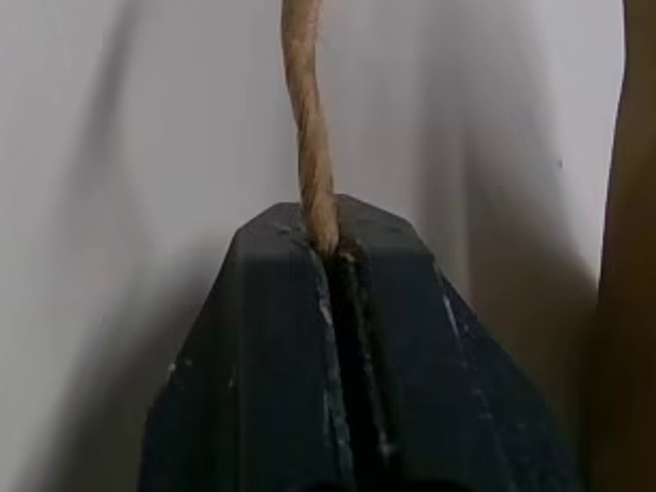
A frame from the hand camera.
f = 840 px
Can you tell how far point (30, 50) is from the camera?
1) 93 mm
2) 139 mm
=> 1)
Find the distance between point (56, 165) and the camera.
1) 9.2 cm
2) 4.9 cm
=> 1)
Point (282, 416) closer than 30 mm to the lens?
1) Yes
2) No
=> 2)
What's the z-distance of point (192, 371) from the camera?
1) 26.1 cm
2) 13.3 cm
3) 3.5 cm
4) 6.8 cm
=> 4)
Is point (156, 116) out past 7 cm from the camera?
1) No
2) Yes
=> 2)
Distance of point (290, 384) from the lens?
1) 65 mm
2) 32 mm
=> 1)
